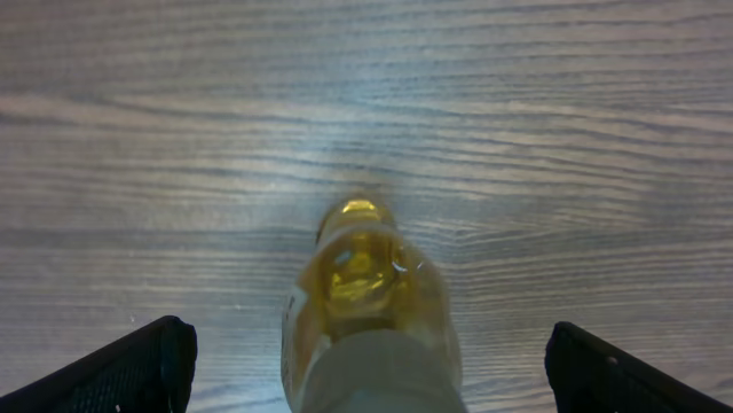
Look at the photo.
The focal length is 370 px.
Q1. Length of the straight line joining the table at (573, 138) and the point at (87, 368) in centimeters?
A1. Measured point to point, the table at (573, 138) and the point at (87, 368) are 23.3 cm apart.

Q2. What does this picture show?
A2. A see-through, amber-tinted object with a pale, rounded near end sits between two black gripper fingers above a wood-grain surface.

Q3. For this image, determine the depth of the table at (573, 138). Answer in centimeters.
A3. The table at (573, 138) has a depth from the camera of 21.2 cm.

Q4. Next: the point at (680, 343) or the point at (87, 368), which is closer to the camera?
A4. Of the point at (680, 343) and the point at (87, 368), the lower depth value goes to the point at (87, 368).

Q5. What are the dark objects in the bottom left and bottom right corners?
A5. They are the black fingers of a gripper.

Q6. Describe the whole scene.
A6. The camera looks down at a brownish-grey surface with wavy wood grain running across it. At the bottom centre is a shiny, see-through object with a yellow-amber tint and a blurry, pale grey end nearest the camera. A black gripper finger reaches in from each lower corner, one on either side of the object.

